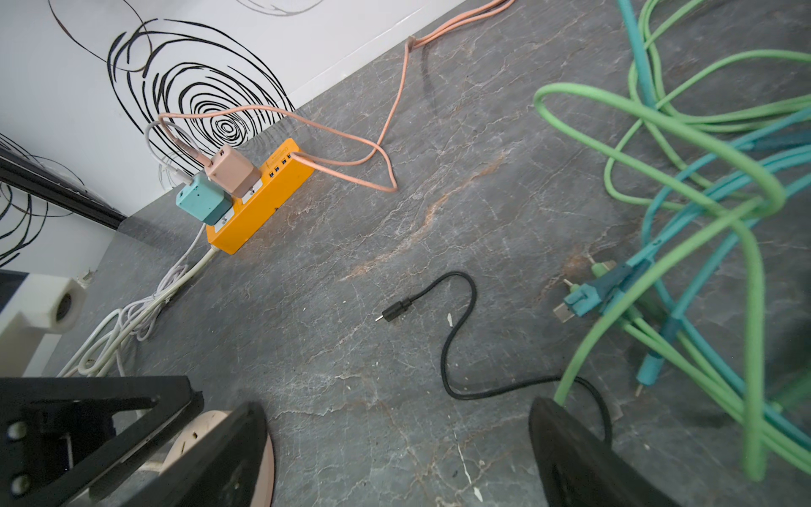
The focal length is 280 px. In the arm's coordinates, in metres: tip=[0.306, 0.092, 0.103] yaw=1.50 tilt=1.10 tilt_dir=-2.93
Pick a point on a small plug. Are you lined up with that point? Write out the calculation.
Small plug: pixel (391, 315)
Spot straight below the gripper: (471, 423)
Gap right in the image ≈ -0.048 m
Gap up in the image ≈ 0.067 m
Image right, in the arm's axes = (cos(yaw), sin(yaw)) = (cos(1.50), sin(1.50)) = (0.071, 0.997)
Image up, in the arm's axes = (-sin(yaw), cos(yaw)) = (-0.997, 0.071)
Move = gap right × image right + gap up × image up = -0.048 × (0.071, 0.997) + 0.067 × (-0.997, 0.071) = (-0.070, -0.043) m
Goal = tip + move = (0.306, 0.092) + (-0.070, -0.043) = (0.236, 0.049) m
Distance to move = √((-0.070)² + (-0.043)²) = 0.082 m
Lined up (within 0.02 m)? 0.082 ≥ 0.02, so no
